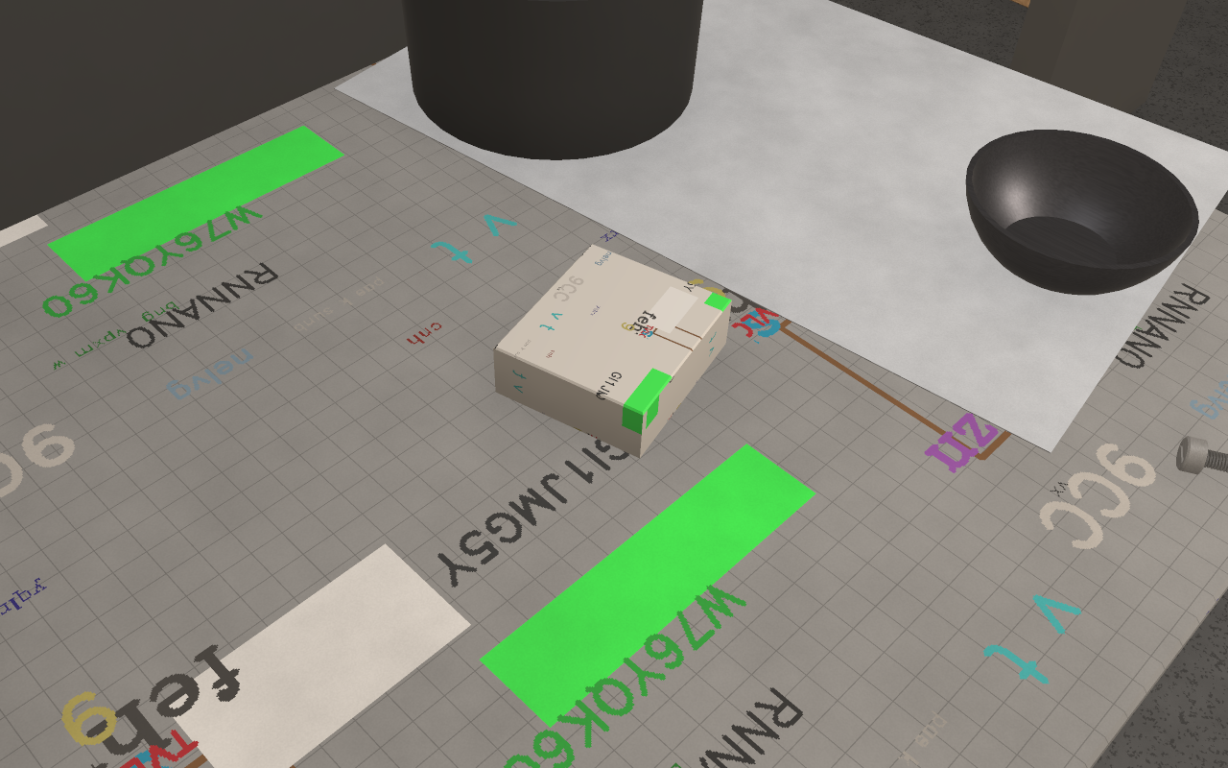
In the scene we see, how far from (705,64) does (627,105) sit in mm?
107

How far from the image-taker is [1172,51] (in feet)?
7.89

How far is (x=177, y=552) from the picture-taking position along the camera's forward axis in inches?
18.42

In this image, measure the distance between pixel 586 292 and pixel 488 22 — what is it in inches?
6.25

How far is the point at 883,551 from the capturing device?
48.0cm

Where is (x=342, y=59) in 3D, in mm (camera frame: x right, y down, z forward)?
(-236, -282, 1044)

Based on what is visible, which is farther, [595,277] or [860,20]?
[860,20]

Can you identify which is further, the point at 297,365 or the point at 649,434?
the point at 297,365

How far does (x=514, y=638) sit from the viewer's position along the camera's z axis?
446 mm

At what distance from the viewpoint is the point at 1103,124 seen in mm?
696

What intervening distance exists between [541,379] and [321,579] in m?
0.12

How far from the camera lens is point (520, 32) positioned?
59.7 cm

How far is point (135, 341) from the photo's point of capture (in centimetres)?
54.7

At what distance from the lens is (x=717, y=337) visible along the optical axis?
0.54m

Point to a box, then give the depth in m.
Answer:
(612, 348), 0.514 m

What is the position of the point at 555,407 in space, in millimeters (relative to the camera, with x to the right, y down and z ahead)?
(-25, 10, 516)

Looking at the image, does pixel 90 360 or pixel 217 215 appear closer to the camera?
pixel 90 360

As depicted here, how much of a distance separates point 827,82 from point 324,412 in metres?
0.37
